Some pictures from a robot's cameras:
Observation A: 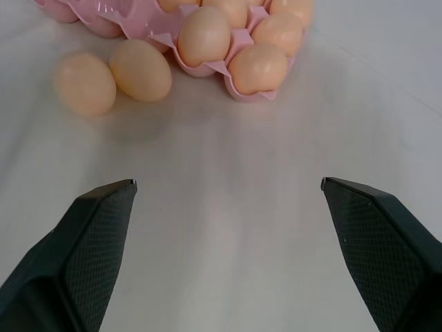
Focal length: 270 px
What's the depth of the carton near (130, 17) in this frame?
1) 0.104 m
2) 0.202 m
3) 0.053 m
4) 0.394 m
2
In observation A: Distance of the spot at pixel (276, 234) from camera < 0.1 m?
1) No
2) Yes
1
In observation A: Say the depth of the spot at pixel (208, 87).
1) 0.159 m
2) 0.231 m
2
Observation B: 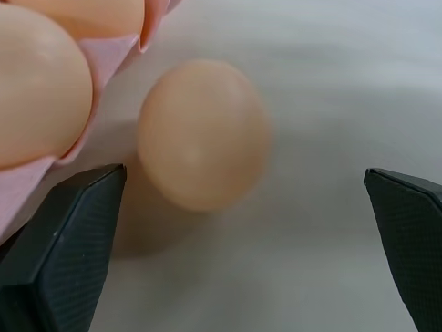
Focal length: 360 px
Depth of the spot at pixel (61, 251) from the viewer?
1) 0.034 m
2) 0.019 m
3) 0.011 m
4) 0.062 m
4
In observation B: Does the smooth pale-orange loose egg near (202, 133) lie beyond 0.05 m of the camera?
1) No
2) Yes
2
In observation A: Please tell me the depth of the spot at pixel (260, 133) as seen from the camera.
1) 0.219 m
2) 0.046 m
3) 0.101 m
1
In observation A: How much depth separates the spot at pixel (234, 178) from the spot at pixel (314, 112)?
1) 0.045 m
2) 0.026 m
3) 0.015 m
1
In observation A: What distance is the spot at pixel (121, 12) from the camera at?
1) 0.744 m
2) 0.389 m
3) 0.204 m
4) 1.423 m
3
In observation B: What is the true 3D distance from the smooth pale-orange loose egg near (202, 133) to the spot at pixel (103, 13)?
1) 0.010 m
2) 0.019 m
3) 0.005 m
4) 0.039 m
4
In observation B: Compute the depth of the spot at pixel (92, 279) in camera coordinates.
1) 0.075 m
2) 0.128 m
1
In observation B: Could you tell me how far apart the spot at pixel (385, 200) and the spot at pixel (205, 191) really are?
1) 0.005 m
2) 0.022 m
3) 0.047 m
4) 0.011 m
3
